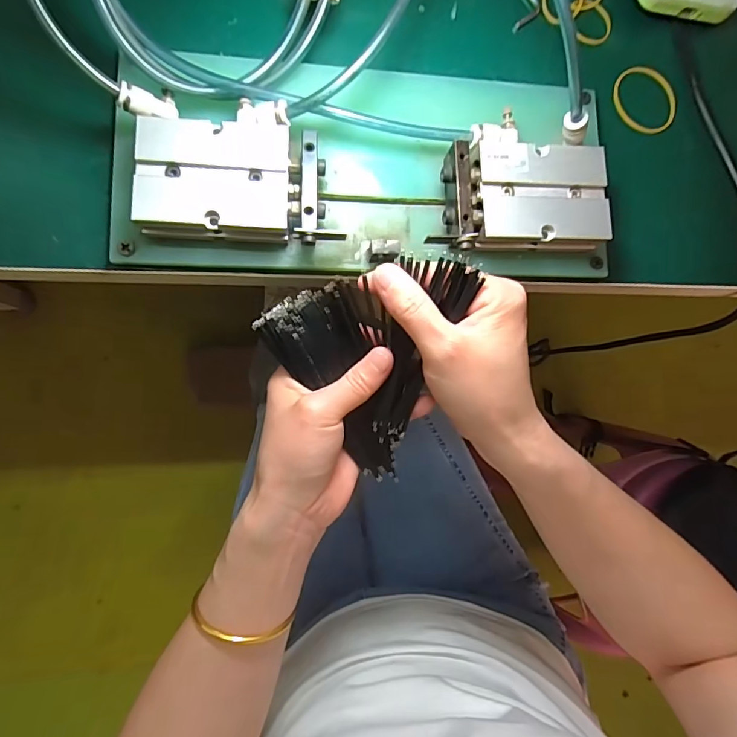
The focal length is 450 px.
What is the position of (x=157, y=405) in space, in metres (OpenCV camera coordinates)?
(-0.448, 0.079, 0.956)

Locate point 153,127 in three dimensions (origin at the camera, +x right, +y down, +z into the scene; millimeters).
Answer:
(-106, -119, 222)

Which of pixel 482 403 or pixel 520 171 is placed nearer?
pixel 482 403

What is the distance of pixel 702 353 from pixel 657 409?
0.600ft

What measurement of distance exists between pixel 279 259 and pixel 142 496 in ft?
2.811

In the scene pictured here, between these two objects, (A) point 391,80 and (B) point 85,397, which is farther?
(B) point 85,397

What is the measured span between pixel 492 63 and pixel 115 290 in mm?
886

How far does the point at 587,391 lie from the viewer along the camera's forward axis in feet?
4.084

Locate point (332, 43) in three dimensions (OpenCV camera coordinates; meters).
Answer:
(-0.022, -0.195, 0.271)

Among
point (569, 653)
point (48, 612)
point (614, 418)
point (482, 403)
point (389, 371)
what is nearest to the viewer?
point (482, 403)

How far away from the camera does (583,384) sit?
1.237 meters

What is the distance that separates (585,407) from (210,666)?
123.8 cm

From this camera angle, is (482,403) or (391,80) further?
(391,80)

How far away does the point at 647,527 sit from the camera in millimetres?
257

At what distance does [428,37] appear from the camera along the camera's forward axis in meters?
0.279

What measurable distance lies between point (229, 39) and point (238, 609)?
12.61 inches

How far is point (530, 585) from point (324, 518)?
325 millimetres

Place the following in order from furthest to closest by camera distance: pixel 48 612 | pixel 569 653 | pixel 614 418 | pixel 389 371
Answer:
pixel 614 418 → pixel 48 612 → pixel 569 653 → pixel 389 371

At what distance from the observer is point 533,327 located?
3.176 feet

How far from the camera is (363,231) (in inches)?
9.93

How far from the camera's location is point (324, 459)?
0.767 feet

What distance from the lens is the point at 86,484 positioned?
2.954ft

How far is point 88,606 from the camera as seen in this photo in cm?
88.2
